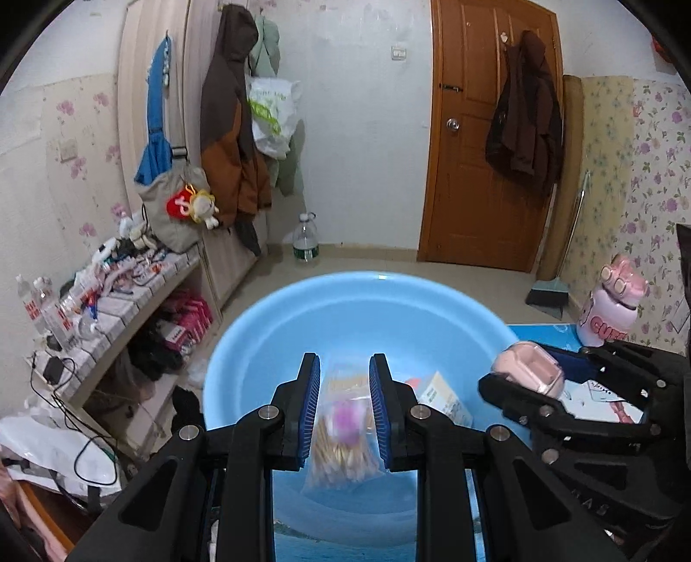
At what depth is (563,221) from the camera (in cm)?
118.4

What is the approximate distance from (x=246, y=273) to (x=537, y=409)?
146.8cm

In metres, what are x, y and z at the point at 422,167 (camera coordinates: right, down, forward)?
(0.445, -0.712, 1.357)

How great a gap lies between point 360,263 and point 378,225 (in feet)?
0.84

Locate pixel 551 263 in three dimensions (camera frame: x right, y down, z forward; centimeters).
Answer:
(136.4, -18.8, 135.3)

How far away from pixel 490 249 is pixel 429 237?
44.9cm

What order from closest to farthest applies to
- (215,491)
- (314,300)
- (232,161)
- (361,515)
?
(215,491), (361,515), (314,300), (232,161)

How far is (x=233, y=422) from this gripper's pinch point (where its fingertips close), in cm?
9.2

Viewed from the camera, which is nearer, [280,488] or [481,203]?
[280,488]

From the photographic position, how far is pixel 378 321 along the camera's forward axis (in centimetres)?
28.8

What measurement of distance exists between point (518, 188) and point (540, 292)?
0.65 metres

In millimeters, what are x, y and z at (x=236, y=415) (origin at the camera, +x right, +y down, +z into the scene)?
(-75, 85, 158)

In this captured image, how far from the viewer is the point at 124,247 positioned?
0.73 meters

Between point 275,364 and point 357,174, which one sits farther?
point 357,174

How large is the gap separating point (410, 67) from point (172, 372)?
1.84 metres

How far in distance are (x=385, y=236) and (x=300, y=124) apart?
2.833 ft

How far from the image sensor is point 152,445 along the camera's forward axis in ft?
2.00

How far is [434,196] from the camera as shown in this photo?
4.710 feet

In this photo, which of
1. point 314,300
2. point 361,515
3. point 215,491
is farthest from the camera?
point 314,300

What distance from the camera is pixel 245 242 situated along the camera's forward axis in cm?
126.3

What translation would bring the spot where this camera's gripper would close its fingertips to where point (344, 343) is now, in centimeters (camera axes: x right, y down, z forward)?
(0.0, 2.2, 15.9)

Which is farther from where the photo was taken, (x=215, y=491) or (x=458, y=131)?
(x=458, y=131)

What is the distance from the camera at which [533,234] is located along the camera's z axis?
1452mm

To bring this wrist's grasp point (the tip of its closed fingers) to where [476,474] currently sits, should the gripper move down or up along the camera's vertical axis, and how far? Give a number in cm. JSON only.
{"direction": "down", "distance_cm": 2.3}

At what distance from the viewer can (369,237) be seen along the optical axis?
1.65 m

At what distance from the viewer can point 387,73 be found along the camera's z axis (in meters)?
1.06

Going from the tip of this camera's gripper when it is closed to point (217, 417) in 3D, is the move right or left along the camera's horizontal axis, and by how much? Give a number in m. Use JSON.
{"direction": "left", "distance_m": 0.080}
